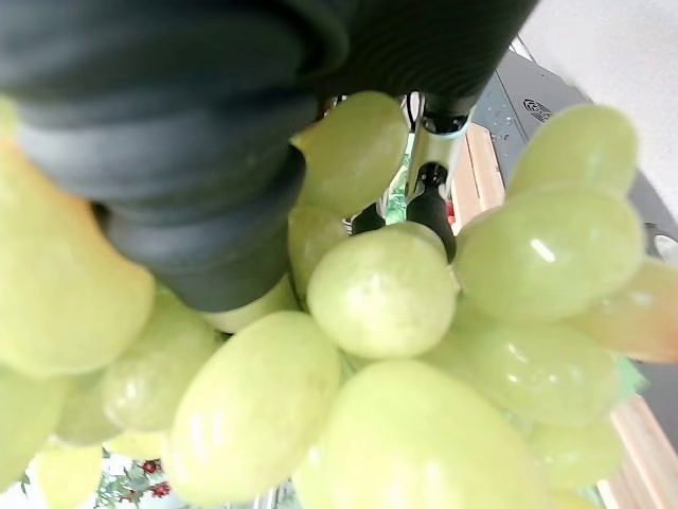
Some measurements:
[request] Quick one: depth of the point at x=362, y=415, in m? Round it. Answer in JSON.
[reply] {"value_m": 0.06}
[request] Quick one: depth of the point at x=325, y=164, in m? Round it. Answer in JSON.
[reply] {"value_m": 0.09}
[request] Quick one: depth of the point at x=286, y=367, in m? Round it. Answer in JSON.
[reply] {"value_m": 0.06}
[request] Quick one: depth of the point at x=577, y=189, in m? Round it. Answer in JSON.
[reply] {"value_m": 0.07}
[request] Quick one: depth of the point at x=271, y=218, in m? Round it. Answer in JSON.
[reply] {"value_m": 0.06}
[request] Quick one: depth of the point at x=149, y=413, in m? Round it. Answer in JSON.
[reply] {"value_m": 0.07}
